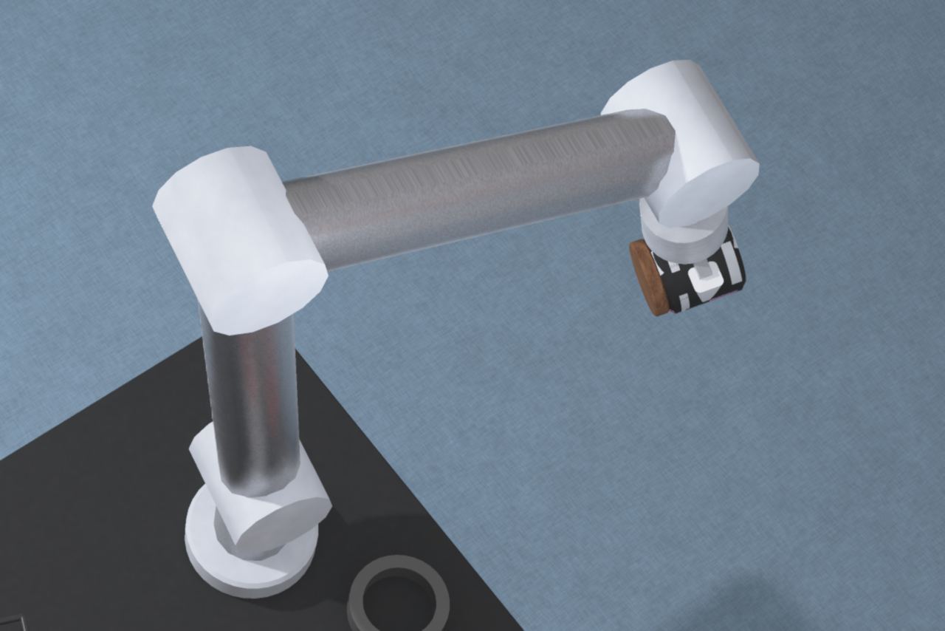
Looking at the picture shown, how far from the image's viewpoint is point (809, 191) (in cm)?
368.1

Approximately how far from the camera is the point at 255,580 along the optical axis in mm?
2567

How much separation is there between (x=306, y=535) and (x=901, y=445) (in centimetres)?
118.8

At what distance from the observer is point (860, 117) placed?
12.320 ft

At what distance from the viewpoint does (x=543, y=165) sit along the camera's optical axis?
2153 millimetres

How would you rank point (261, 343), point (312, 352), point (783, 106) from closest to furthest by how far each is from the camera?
1. point (261, 343)
2. point (312, 352)
3. point (783, 106)

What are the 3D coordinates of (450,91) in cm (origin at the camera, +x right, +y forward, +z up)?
(-3.2, 367.5, 32.6)

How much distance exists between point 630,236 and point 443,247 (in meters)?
0.27

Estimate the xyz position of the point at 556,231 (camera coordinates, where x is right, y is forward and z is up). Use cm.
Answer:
(11.9, 358.9, 11.9)

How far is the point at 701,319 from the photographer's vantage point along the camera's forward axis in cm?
355.5

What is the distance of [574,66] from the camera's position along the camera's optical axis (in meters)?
3.73

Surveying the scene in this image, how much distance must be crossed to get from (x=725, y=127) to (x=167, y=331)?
135.5 centimetres

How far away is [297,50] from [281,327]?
160.2 cm

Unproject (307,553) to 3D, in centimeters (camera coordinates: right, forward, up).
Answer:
(-16.9, 258.8, -24.4)

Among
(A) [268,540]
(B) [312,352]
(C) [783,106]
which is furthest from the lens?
(C) [783,106]

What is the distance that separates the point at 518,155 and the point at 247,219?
0.913ft

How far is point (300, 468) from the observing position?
2.45 meters

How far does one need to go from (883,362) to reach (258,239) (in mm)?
1761

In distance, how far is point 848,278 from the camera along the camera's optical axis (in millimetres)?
3621

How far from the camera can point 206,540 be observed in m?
2.58

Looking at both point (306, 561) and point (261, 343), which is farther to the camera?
point (306, 561)

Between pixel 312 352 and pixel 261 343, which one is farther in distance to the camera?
pixel 312 352

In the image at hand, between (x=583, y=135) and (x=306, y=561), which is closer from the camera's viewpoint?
(x=583, y=135)
